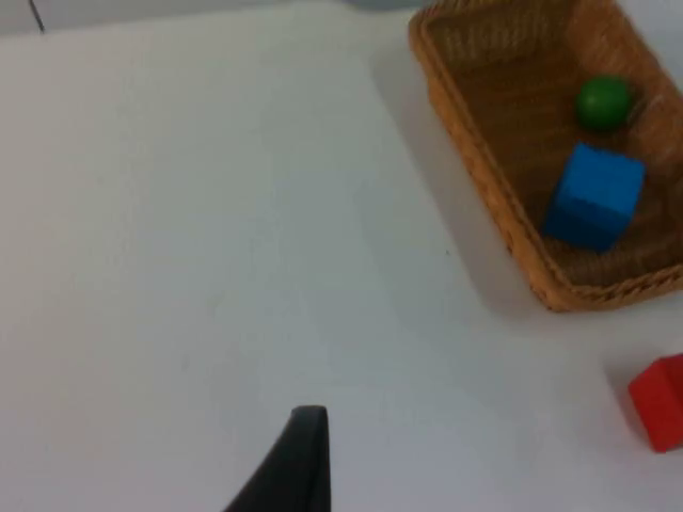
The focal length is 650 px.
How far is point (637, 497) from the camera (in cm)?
41.9
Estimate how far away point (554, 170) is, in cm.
53.6
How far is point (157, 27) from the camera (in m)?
0.63
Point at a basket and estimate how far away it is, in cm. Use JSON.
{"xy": [506, 63], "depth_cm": 59.9}
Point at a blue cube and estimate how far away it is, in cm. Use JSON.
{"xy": [593, 202], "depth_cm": 45.3}
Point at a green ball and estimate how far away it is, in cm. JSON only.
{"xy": [605, 98], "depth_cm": 53.1}
